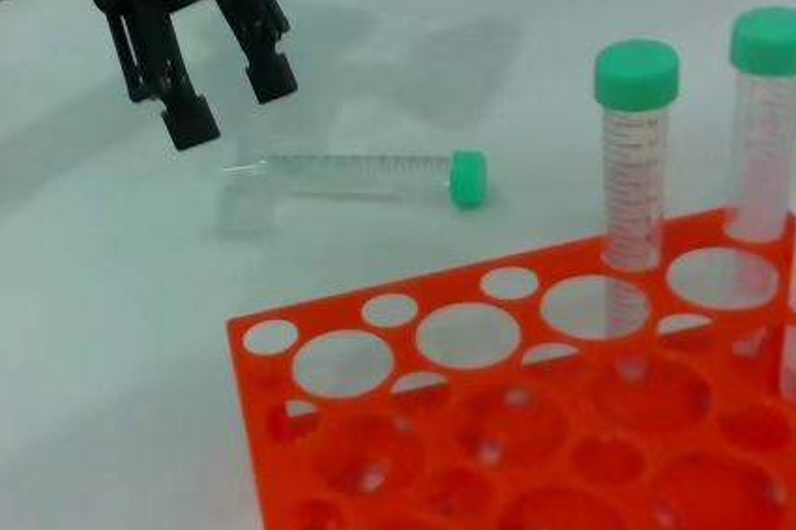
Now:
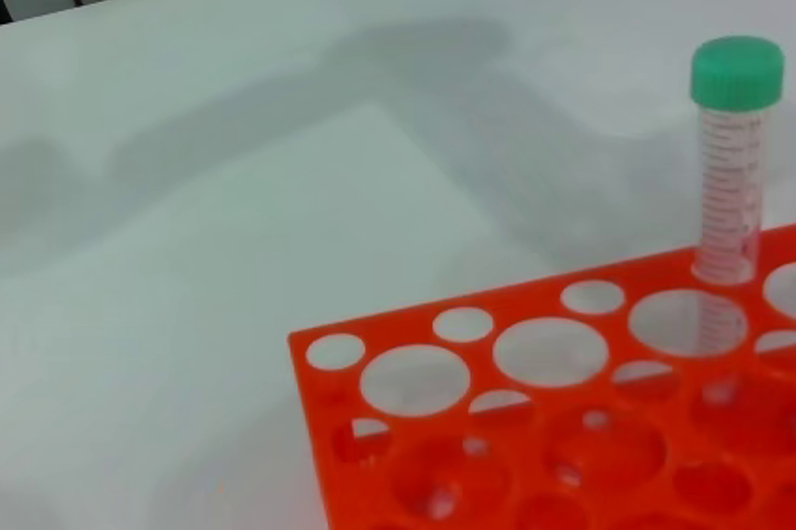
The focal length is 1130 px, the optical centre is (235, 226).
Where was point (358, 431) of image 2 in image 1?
[291, 412]
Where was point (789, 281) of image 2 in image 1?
[691, 267]
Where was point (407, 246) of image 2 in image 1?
[351, 230]
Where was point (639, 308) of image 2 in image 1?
[551, 293]
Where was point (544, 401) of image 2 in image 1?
[459, 382]
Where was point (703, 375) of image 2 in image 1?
[606, 356]
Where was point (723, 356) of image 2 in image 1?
[624, 339]
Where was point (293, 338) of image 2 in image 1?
[231, 324]
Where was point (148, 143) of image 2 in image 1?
[106, 129]
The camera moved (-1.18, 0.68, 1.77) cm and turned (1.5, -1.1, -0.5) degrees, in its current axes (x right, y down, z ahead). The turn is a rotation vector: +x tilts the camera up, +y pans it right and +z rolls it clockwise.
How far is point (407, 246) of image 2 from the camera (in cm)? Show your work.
In image 1: (351, 230)
Lens distortion: small
Without the rotation = (351, 230) rotated by (-1.5, 1.1, 0.5) degrees = (373, 261)
Disparity in x = 373 - 407 = -34 px
Pixels from centre = 373 - 235 = 138 px
Depth = (focal length * move right - pixels from centre * move ahead) / disparity = (1130 * (-1.18) - 138 * 1.77) / (-34) = (-1333.4 - 244.26) / (-34) = -1577.66 / (-34) = 46.4 cm
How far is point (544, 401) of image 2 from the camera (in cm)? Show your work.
In image 1: (459, 382)
Lens distortion: small
Without the rotation = (459, 382) rotated by (-1.5, 1.1, 0.5) degrees = (481, 415)
Disparity in x = 481 - 544 = -63 px
Pixels from centre = 481 - 235 = 246 px
Depth = (focal length * move right - pixels from centre * move ahead) / disparity = (1130 * (-1.18) - 246 * 1.77) / (-63) = (-1333.4 - 435.42) / (-63) = -1768.82 / (-63) = 28.1 cm
